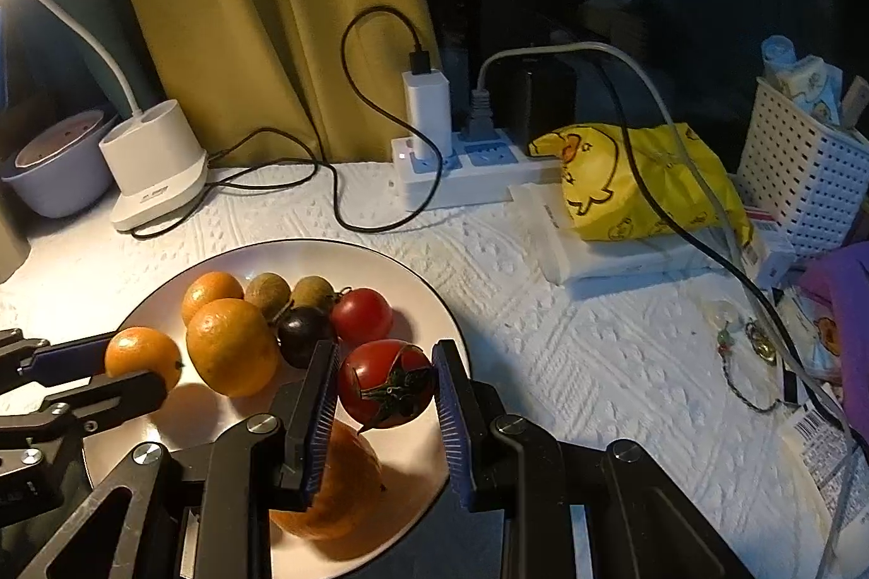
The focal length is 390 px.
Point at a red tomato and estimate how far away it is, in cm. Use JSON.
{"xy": [387, 381], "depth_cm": 10.3}
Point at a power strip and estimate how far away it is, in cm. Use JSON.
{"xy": [478, 173], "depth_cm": 25.8}
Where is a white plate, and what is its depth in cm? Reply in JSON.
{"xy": [194, 415], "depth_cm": 15.7}
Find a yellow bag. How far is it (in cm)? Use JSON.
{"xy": [608, 208], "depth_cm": 18.2}
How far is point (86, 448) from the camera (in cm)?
11.5
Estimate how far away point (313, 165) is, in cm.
34.0
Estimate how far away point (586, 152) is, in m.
0.20
